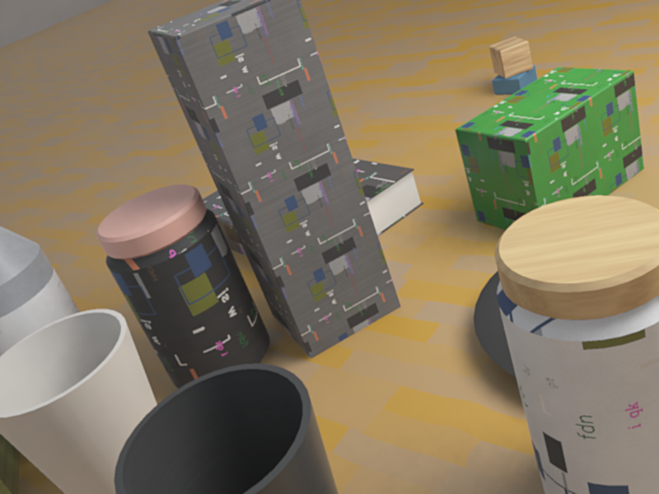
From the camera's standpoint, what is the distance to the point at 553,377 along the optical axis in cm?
23.6

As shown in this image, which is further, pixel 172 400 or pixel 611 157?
pixel 611 157

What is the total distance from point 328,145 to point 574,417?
0.215 meters

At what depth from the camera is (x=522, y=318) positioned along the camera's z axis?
0.236 m

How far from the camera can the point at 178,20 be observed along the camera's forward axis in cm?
39.4

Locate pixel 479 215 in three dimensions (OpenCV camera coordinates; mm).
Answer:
(113, -24, 515)

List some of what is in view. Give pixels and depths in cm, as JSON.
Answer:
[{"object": "jar", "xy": [183, 283], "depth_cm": 39.8}, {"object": "block", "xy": [513, 82], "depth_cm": 71.5}, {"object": "box", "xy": [552, 143], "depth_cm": 44.7}]

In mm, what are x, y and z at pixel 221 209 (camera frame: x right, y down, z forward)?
(-98, -34, 617)

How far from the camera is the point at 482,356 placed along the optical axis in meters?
0.392

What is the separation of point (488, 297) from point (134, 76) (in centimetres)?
134.3

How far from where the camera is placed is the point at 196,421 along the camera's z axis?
271 mm

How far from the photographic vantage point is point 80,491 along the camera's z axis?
358mm

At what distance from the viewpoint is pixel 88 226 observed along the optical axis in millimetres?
792

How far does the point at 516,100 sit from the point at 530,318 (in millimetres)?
299

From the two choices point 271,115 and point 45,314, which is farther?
point 45,314

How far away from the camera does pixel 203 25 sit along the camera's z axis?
0.345 m

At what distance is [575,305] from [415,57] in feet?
2.642

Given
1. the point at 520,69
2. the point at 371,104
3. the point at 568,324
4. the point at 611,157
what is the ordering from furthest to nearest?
1. the point at 371,104
2. the point at 520,69
3. the point at 611,157
4. the point at 568,324
